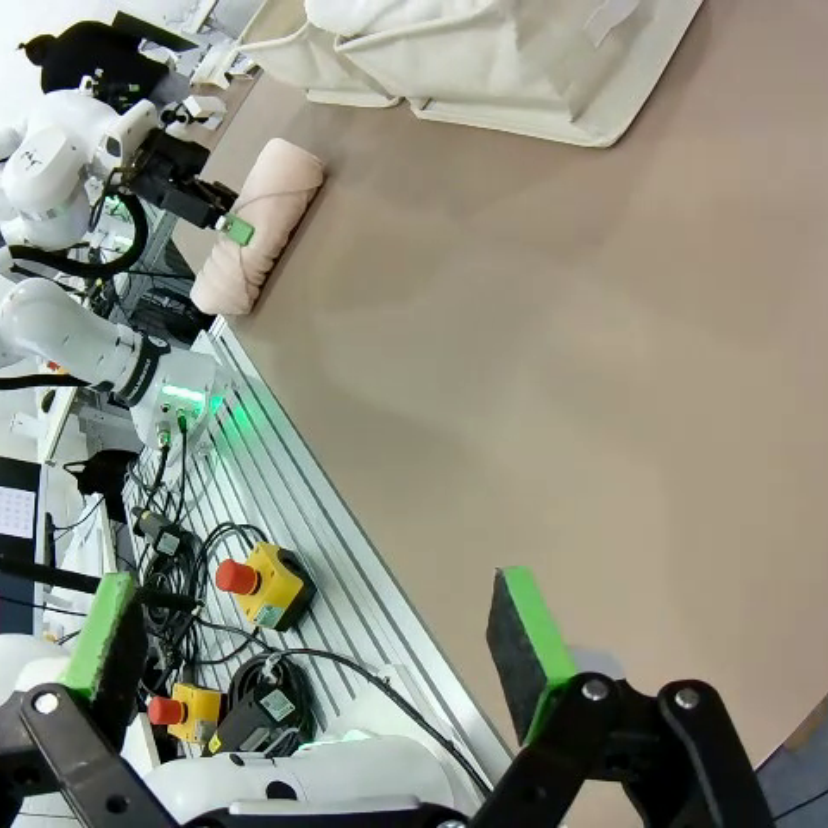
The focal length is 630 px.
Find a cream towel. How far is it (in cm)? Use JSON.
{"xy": [263, 223], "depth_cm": 67.5}
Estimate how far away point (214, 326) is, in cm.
119.7
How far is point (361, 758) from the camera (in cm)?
49.6
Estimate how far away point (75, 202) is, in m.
0.693
